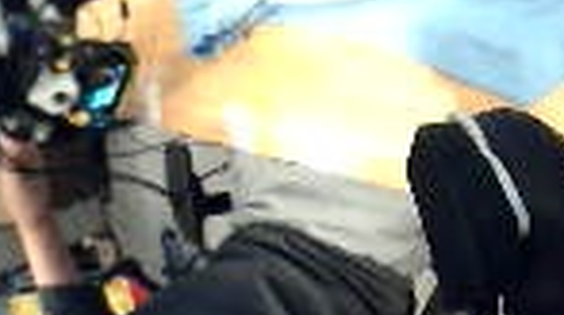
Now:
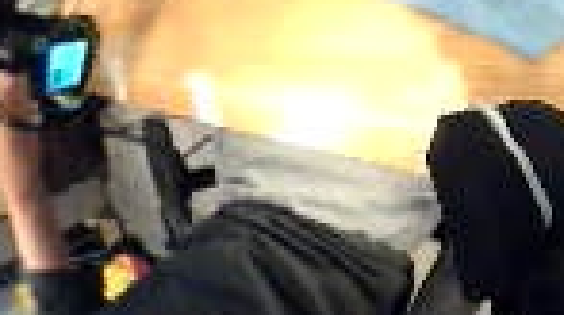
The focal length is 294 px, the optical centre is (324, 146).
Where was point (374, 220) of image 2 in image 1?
[381, 245]
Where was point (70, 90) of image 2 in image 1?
[102, 109]
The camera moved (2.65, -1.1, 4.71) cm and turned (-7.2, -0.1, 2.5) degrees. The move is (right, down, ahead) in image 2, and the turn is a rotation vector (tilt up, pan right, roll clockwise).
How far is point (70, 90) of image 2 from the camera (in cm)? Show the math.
In image 1: (102, 109)
Lens distortion: too large to triangulate
Depth by eye ≈ 43.1 cm
